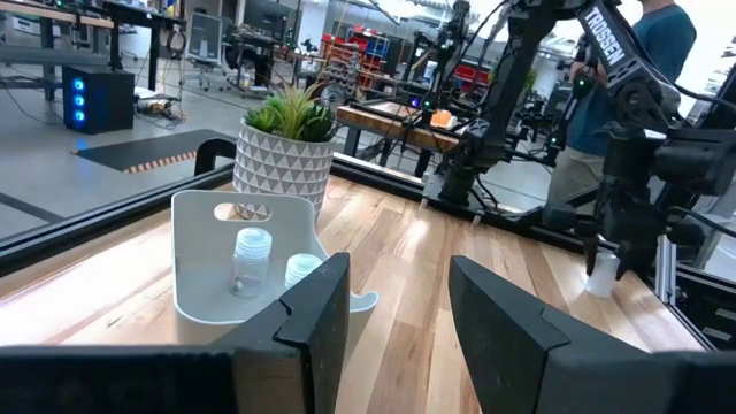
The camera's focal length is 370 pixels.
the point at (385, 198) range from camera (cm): 73.8
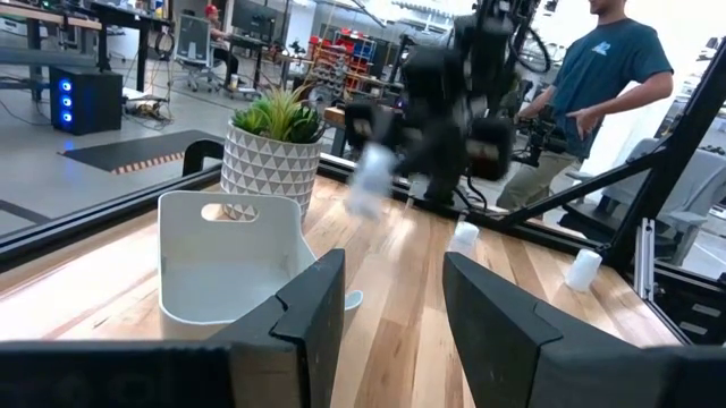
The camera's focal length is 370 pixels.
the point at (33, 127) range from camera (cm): 263.6
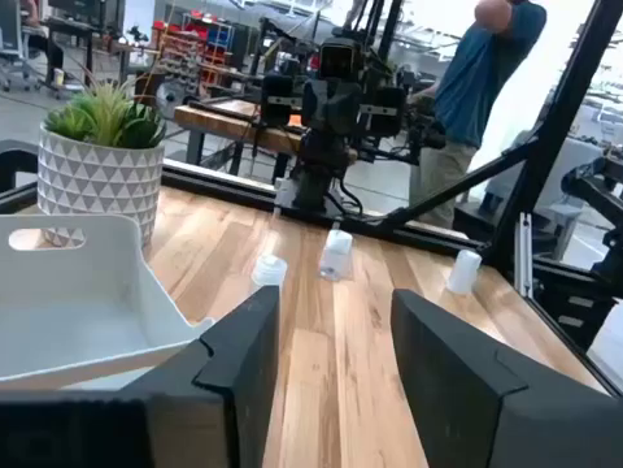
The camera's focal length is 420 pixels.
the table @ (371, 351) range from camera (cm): 44.7
